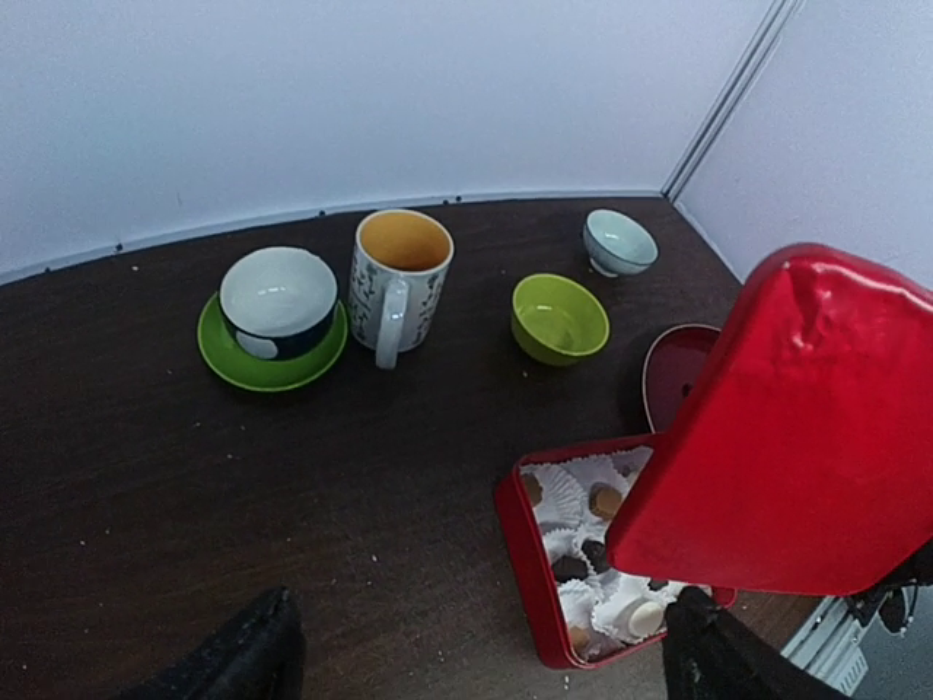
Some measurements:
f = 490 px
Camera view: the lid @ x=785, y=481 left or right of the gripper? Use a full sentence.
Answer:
The lid @ x=785, y=481 lies to the gripper's right.
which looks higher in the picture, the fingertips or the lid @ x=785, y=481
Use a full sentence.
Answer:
In the picture, the lid @ x=785, y=481 appears higher than the fingertips.
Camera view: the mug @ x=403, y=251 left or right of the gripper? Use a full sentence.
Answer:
The mug @ x=403, y=251 lies to the gripper's left.
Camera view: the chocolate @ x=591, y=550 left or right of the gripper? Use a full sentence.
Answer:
The chocolate @ x=591, y=550 lies to the gripper's right.
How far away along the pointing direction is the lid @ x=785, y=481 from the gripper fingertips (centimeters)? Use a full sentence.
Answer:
The along-axis distance from the fingertips to the lid @ x=785, y=481 works out to 7.4 centimeters.
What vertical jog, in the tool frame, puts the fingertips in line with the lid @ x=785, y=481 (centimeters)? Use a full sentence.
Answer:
The up/down offset of the lid @ x=785, y=481 from the tool axis, in the gripper's own frame, is 2.8 centimeters down.
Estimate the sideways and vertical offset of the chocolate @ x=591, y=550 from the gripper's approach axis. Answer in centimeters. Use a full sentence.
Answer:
Aligning the claw with the chocolate @ x=591, y=550 in the tool frame takes 9.5 centimeters right and 23.0 centimeters down.
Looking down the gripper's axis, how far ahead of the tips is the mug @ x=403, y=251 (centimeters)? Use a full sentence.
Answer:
Depth-wise, along the approach, the mug @ x=403, y=251 lies in front of the fingers by 39.9 centimeters.
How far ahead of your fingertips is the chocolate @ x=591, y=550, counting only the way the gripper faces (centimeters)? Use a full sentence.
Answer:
The approach depth from the fingertips to the chocolate @ x=591, y=550 is about 23.9 centimeters.
